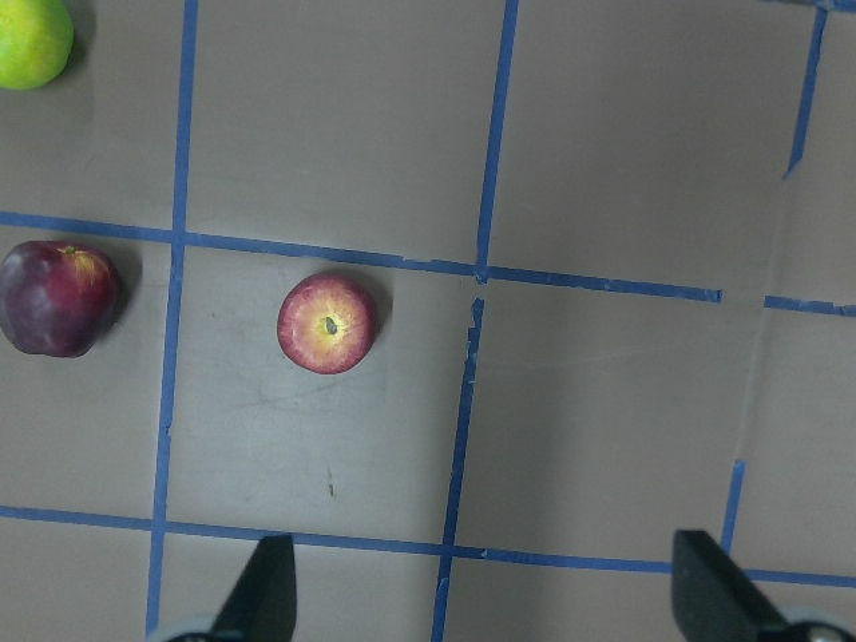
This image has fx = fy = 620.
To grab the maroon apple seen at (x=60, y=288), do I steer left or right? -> left
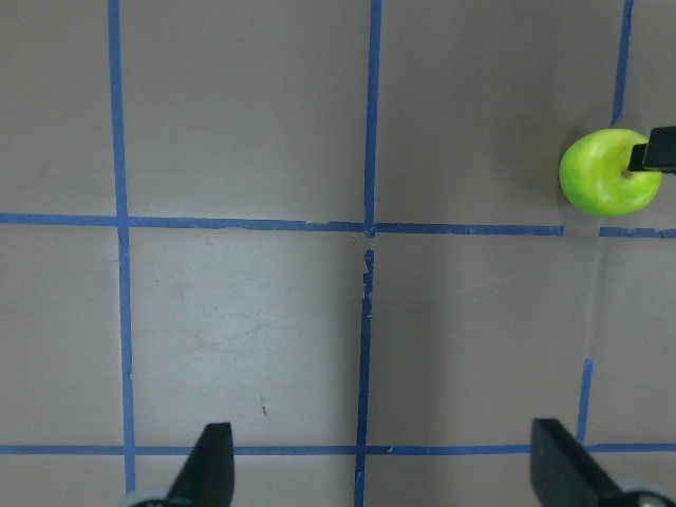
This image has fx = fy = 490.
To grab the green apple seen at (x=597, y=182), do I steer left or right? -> right
